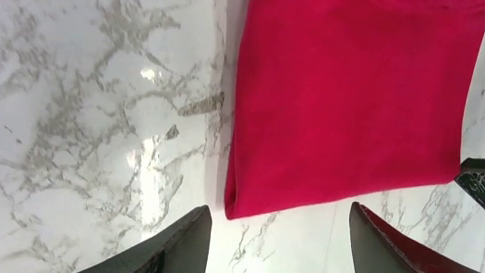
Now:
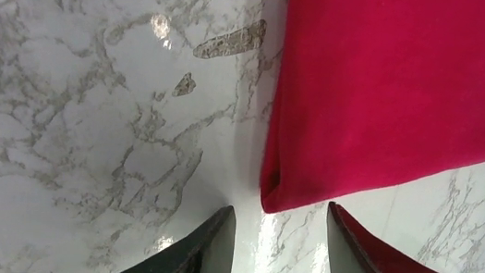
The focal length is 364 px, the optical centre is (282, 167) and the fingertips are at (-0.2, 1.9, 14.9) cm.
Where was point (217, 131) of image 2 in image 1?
[193, 163]
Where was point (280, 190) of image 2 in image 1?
[237, 204]
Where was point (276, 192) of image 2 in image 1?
[235, 206]
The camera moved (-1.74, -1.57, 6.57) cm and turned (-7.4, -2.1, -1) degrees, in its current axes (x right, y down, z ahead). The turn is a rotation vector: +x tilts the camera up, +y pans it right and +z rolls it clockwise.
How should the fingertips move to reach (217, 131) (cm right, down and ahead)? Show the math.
Same point in image 1: (193, 163)
Lens distortion: small
With the camera's turn undone = (193, 163) rotated by (7.4, 2.1, 1) degrees = (207, 114)
Parallax in y = 114 − 131 = -17 px
Pixels from centre = 114 − 167 = -53 px
Depth = (focal length × move down − pixels from centre × move ahead) ÷ parallax = (364 × (-1.57) − (-53) × 6.57) ÷ (-17) = (-571.48 − (-348.21)) ÷ (-17) = -223.27 ÷ (-17) = 13.1 cm
Right of the camera = (x − centre x) × depth ÷ focal length = (217 − 282) × 13.1 ÷ 364 = -2.3 cm
Down from the camera = (y − centre y) × depth ÷ focal length = (131 − 167) × 13.1 ÷ 364 = -1.3 cm
Offset = (right, down, depth) − fingertips = (-2.3, -1.3, 13.1) − (-0.2, 1.9, 14.9) = (-2.1, -3.2, -1.8) cm
Between the fingers? no
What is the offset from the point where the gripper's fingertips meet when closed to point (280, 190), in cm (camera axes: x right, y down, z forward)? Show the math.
Same point in image 1: (237, 204)
Lens distortion: small
With the camera's turn undone = (237, 204) rotated by (7.4, 2.1, 1) degrees = (250, 156)
Parallax in y = 156 − 190 = -34 px
Pixels from centre = 156 − 167 = -11 px
Depth = (focal length × move down − pixels from centre × move ahead) ÷ parallax = (364 × (-1.57) − (-11) × 6.57) ÷ (-34) = (-571.48 − (-72.27)) ÷ (-34) = -499.21 ÷ (-34) = 14.7 cm
Right of the camera = (x − centre x) × depth ÷ focal length = (280 − 282) × 14.7 ÷ 364 = -0.1 cm
Down from the camera = (y − centre y) × depth ÷ focal length = (190 − 167) × 14.7 ÷ 364 = 0.9 cm
Offset = (right, down, depth) − fingertips = (-0.1, 0.9, 14.7) − (-0.2, 1.9, 14.9) = (0.1, -1.0, -0.2) cm
Between the fingers? maybe
